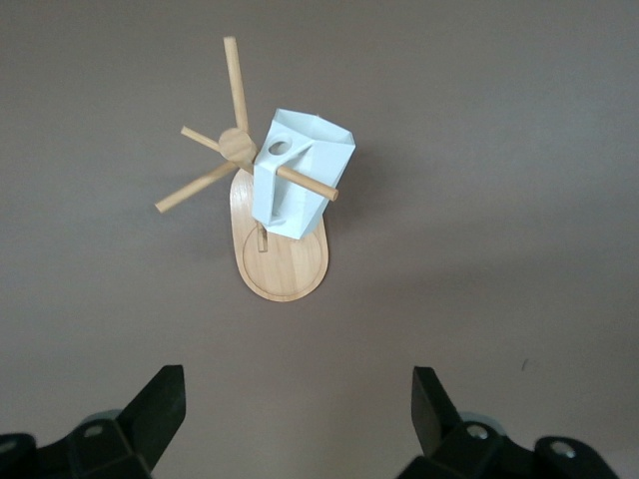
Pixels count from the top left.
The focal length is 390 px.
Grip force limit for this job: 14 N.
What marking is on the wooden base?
a circular groove
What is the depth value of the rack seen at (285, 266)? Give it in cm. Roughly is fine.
58 cm
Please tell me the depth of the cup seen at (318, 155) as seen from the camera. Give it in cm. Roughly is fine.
32 cm
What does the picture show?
A light blue, angular mug-like object hangs on a wooden peg stand on a plain grey surface, with two dark gripper fingers at the bottom.
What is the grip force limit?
The grip force limit is 14 N.
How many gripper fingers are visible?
two
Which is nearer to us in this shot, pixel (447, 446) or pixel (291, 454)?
Pixel (447, 446)
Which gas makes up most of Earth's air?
nitrogen
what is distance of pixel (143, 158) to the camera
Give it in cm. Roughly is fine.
57 cm
